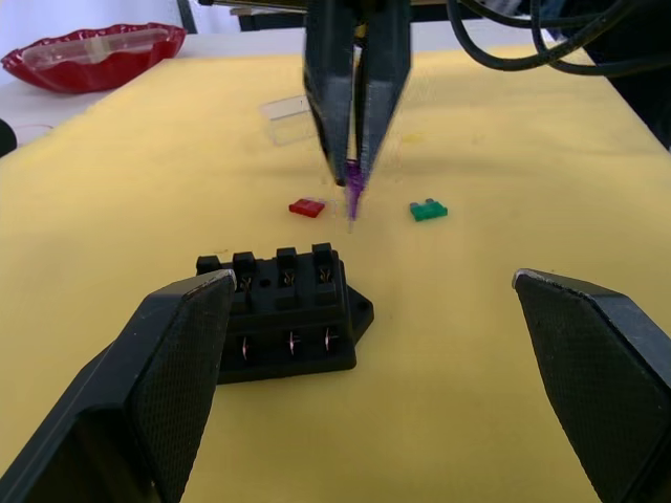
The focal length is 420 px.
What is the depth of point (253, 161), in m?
0.304
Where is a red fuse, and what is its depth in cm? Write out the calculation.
Location: (306, 209)
Endpoints: (292, 204), (321, 210)
Size in pixels = √((321 - 292)² + (210 - 204)²) = 30 px
Physical size ≈ 1.8 cm
Distance = focal length · physical size / size in pixels = 420 · 1.8 / 30 = 25.2 cm
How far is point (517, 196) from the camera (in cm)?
23.5
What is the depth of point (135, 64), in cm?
53.7
